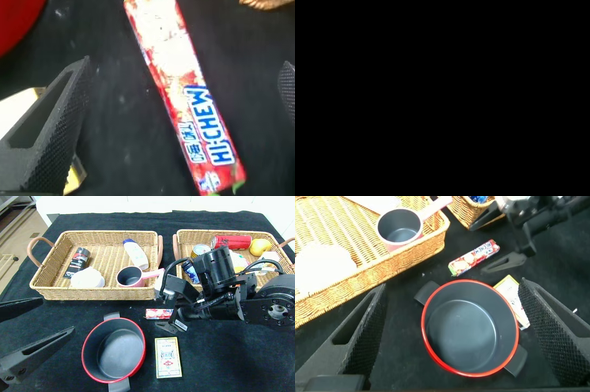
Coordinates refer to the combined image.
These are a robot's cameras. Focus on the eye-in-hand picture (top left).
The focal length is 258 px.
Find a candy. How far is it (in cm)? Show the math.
Location: (179, 91)
Edges: (162, 99), (204, 83)
Apparent span = sqrt((204 - 162)^2 + (99 - 83)^2) = 45 px
Real span ≈ 2.5 cm
Depth = focal length * real span / apparent span = 258 * 2.5 / 45 = 14.3 cm
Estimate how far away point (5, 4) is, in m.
0.116
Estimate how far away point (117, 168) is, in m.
0.156
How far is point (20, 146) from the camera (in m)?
0.083
